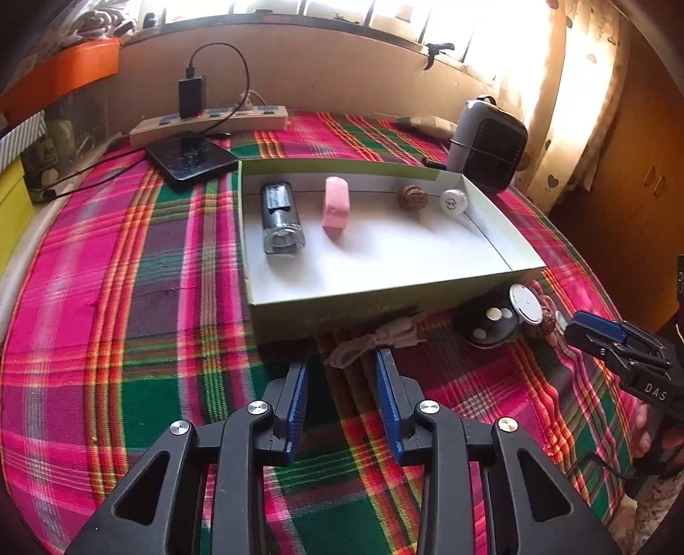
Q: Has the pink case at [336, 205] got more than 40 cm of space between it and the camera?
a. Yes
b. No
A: b.
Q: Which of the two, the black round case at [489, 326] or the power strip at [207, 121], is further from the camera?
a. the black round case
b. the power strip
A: b.
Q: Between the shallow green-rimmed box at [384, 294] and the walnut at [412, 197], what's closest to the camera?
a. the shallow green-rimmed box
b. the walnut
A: a.
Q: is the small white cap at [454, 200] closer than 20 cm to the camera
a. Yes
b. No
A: b.
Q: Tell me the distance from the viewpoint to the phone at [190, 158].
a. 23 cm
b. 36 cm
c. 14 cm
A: a.
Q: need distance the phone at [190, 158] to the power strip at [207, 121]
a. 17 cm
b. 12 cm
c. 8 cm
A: b.
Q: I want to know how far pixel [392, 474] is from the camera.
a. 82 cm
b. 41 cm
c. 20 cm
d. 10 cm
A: d.
